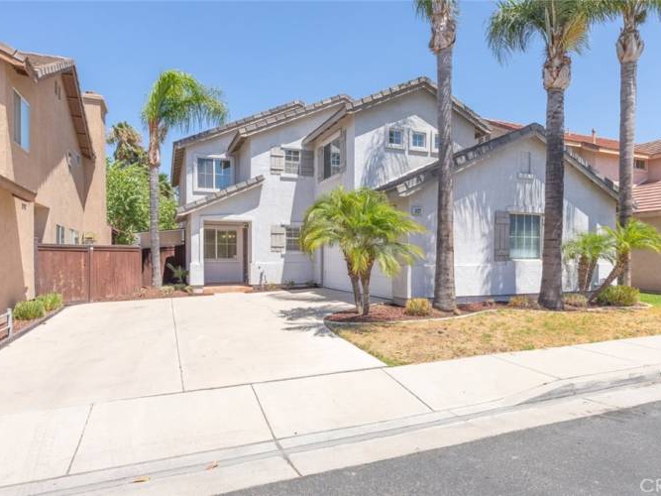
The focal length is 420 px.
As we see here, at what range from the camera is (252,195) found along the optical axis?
1808cm

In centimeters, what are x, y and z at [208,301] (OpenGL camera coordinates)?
(-413, -181, -1465)

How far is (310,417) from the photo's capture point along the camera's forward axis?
5.12m

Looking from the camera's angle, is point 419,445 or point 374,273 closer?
point 419,445

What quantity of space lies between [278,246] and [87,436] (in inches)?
547

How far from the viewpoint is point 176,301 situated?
14842 millimetres

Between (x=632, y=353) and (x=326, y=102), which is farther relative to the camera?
(x=326, y=102)

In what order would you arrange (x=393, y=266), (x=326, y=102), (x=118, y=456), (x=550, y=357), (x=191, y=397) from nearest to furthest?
(x=118, y=456) < (x=191, y=397) < (x=550, y=357) < (x=393, y=266) < (x=326, y=102)

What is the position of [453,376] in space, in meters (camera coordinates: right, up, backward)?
(1.91, -1.99, -6.45)

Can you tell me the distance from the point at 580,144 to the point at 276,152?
16.0 meters

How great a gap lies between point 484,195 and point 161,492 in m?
12.0

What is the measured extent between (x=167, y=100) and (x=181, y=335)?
1103cm

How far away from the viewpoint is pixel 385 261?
953cm

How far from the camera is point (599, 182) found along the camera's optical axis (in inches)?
565

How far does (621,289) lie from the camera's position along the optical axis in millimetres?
12682

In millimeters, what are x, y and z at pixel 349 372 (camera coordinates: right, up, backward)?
(307, -1976, -6697)

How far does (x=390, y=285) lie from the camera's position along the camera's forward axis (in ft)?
43.3

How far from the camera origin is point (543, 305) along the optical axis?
11938mm

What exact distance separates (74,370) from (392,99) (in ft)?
42.1

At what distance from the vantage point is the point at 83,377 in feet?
21.9

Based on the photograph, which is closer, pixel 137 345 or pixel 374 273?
pixel 137 345

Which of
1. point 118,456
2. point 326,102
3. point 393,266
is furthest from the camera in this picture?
point 326,102

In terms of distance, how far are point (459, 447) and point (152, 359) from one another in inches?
217
